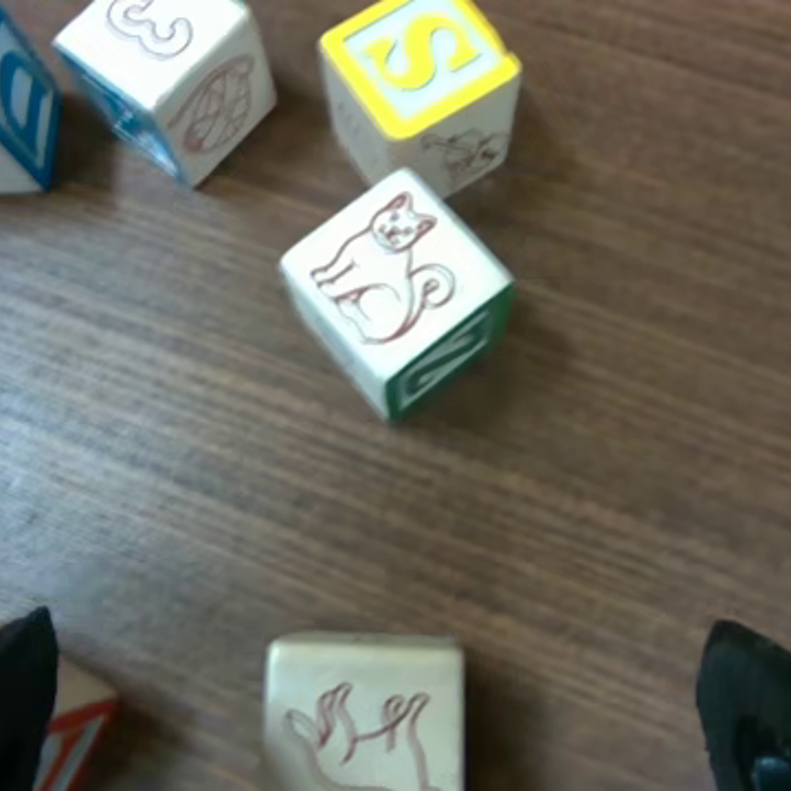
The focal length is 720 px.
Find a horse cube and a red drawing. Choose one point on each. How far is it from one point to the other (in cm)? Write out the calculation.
Horse cube: pixel (168, 58), depth ~ 14.6 cm
Red drawing: pixel (381, 288), depth ~ 12.8 cm
Offset in the image plane ~ 6.6 cm
Depth offset = 14.6 - 12.8 = 1.8 cm
Distance = sqrt(offset in the image plane**2 + depth offset**2) = sqrt(6.6**2 + 1.8**2) = 6.8 cm
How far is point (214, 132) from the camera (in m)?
0.160
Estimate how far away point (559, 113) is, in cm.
17.1
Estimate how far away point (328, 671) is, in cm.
11.0
